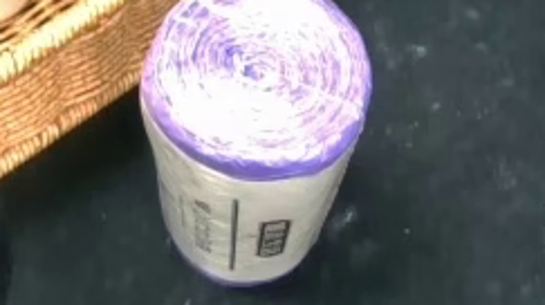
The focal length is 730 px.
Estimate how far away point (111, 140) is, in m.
0.32
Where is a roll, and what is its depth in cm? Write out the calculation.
Location: (256, 90)
Endpoints: (142, 82), (345, 164)
Size in the image = sqrt((345 - 142)**2 + (164 - 82)**2) = 219 px
True size ~ 6.0 cm
Distance = focal length * true size / size in the image = 730 * 6.0 / 219 = 20.0 cm
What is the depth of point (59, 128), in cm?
30.9
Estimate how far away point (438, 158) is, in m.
0.32
